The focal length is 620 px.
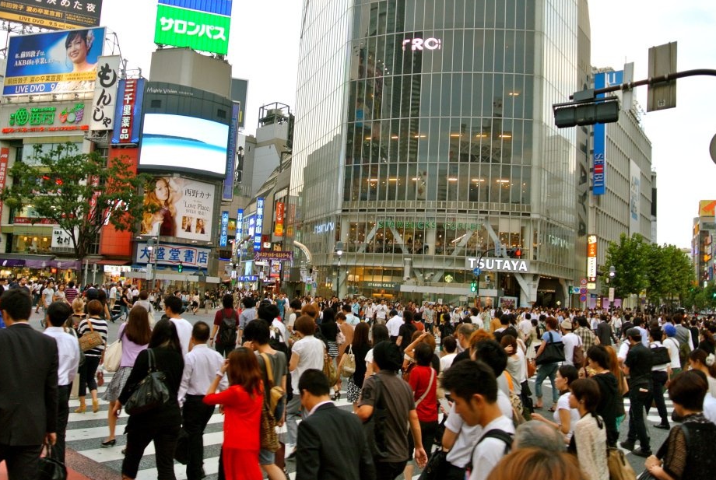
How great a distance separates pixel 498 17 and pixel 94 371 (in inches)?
2069

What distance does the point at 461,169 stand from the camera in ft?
179

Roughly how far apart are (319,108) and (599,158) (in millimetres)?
31489

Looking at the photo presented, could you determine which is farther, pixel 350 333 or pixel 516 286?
pixel 516 286

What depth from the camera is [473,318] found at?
1923 centimetres

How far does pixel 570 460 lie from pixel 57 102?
244ft

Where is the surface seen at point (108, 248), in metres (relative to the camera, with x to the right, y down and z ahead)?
(-26.27, 0.90, 64.58)

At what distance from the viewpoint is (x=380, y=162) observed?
186ft

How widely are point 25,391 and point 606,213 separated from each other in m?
82.2

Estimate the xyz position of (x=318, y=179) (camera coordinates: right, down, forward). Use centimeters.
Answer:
(-418, -646, 6558)

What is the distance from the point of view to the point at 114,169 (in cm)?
4039

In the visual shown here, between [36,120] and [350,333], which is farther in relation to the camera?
[36,120]

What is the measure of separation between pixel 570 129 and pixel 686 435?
6034cm

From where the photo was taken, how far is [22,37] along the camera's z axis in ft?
221

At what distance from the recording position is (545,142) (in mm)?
55115

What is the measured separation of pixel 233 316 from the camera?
41.5ft

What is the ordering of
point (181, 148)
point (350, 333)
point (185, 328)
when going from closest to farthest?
point (185, 328) < point (350, 333) < point (181, 148)

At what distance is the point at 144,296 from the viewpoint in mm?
20102

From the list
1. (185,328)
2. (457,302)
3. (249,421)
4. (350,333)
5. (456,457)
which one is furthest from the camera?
(457,302)

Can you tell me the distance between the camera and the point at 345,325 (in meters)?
12.9

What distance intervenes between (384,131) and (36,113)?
39.4 metres

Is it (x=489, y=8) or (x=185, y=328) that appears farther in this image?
(x=489, y=8)

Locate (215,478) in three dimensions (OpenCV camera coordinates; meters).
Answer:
(-1.64, 2.74, 7.09)
